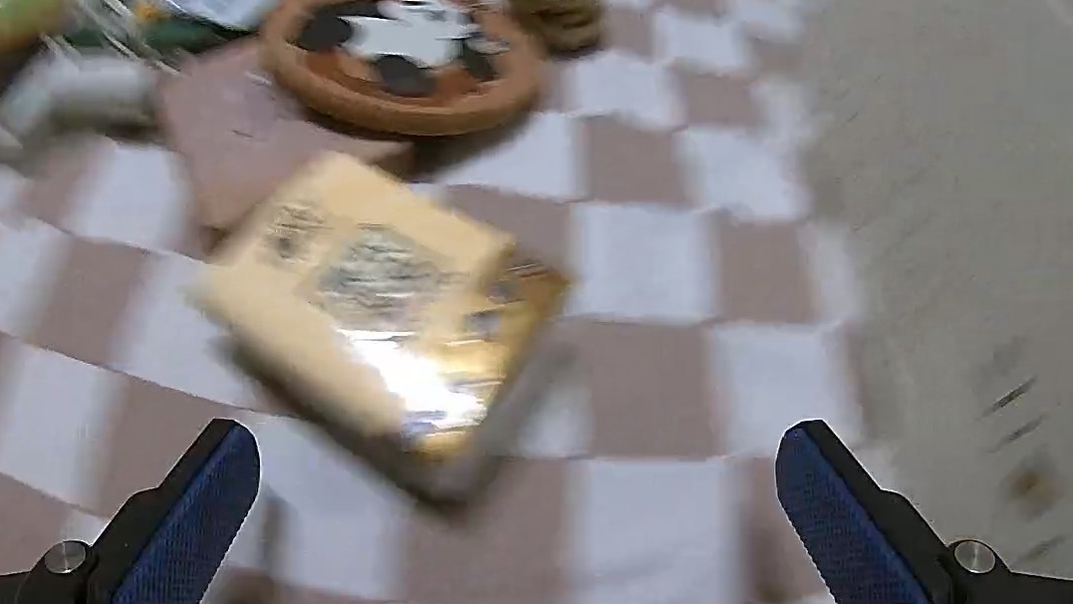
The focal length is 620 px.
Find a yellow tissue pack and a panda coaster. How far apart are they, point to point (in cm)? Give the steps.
Yellow tissue pack: pixel (382, 312), depth ≈ 12.6 cm
Panda coaster: pixel (405, 55), depth ≈ 18.7 cm
Difference in the image plane ≈ 7.5 cm
Depth difference = 18.7 − 12.6 = 6.1 cm
Distance = √(difference in the image plane² + depth difference²) = √(7.5² + 6.1²) = 9.7 cm
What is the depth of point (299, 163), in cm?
16.3
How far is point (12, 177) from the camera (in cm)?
16.5
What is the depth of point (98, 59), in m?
0.174
